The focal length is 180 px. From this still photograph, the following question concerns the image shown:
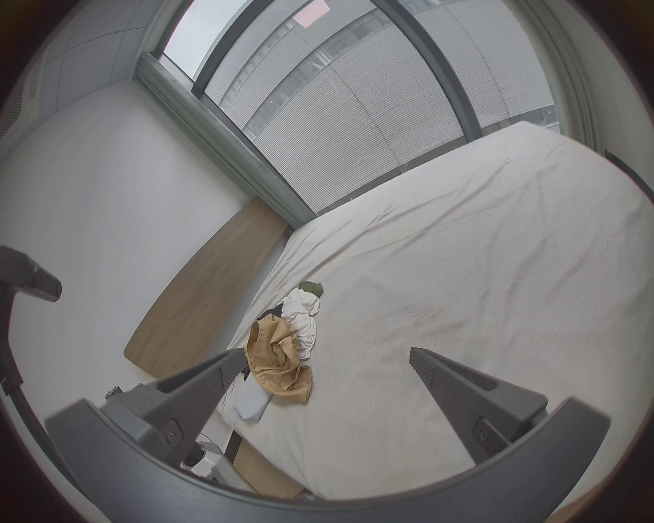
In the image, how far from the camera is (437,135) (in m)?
0.902

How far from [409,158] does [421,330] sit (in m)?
1.206

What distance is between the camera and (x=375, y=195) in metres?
1.036

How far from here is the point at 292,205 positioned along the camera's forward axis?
1.447m

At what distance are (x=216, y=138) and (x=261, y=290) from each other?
1251 mm

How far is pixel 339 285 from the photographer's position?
0.663m

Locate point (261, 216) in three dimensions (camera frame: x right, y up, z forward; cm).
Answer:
(-55.7, 39.4, 143.0)

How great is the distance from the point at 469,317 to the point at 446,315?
53mm

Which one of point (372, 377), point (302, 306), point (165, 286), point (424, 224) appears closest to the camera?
point (372, 377)

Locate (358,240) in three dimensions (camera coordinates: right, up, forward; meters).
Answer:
(0.145, 0.099, 0.793)

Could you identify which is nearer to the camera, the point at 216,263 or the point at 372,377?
the point at 372,377

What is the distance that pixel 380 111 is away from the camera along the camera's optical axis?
35.98 inches

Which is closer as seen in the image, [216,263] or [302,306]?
[302,306]

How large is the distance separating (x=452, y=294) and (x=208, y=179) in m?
1.716

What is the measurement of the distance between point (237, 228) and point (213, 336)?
0.782 metres

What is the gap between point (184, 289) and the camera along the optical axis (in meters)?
0.851

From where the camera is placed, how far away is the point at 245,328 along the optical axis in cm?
90.6

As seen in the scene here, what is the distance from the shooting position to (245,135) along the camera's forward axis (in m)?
1.243

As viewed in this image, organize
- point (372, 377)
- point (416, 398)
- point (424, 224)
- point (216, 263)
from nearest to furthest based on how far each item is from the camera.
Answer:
1. point (416, 398)
2. point (372, 377)
3. point (424, 224)
4. point (216, 263)

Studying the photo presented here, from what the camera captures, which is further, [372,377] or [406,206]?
[406,206]

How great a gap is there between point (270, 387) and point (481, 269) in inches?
25.53

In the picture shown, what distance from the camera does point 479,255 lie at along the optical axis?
0.359 metres

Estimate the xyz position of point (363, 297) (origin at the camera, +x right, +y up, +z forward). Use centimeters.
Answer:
(11.8, -10.9, 54.2)
